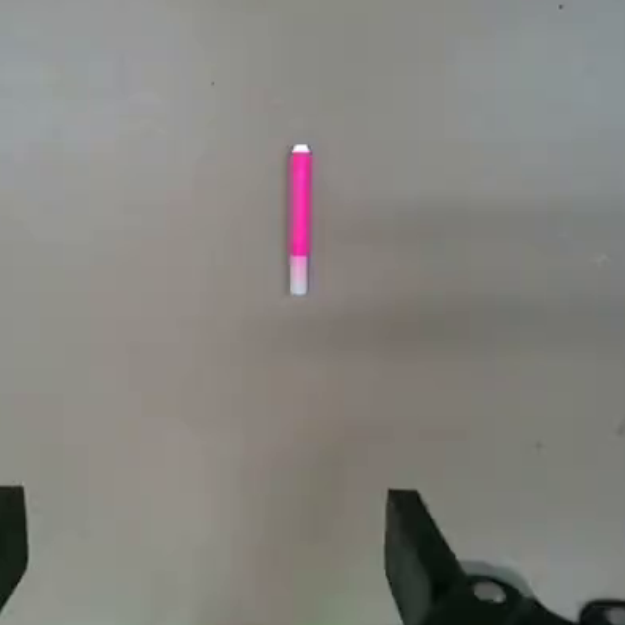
**Question:** How far do I shift left or right to line up with the pink marker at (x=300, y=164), in cm?
**Answer:** From here, 5.2cm right.

**Question:** Along the gripper's axis, how far is the pink marker ahead of the jaws, in cm?
**Answer:** About 39.8cm along the axis.

**Question:** vertical offset, wrist-cam image, gripper line to the pink marker
(Unit: cm)
**Answer:** 11.9cm up.

